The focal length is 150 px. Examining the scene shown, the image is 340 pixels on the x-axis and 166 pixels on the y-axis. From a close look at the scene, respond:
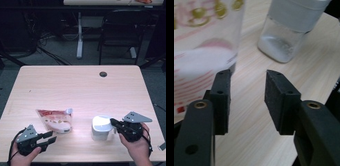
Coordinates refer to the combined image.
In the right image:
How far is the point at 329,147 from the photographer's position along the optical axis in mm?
54

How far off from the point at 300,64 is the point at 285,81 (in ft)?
0.712

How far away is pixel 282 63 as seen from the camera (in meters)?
0.287

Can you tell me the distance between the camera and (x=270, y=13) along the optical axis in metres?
0.237

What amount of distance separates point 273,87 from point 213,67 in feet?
0.219

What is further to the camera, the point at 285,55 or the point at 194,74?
the point at 285,55

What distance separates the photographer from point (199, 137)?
0.172 feet

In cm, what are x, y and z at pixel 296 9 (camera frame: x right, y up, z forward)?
(5.5, 10.3, 21.7)

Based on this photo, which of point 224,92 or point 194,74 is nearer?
point 224,92

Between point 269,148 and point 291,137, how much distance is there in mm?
35

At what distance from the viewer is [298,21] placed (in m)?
0.228

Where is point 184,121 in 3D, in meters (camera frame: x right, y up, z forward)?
(-0.030, -0.016, 0.060)

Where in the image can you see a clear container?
(285, 38)

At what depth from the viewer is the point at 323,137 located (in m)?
0.058

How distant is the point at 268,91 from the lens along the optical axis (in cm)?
11.0

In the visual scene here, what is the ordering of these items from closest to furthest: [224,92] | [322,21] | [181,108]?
[224,92], [181,108], [322,21]

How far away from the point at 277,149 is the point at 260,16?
0.324 m

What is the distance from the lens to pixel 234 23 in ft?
0.437
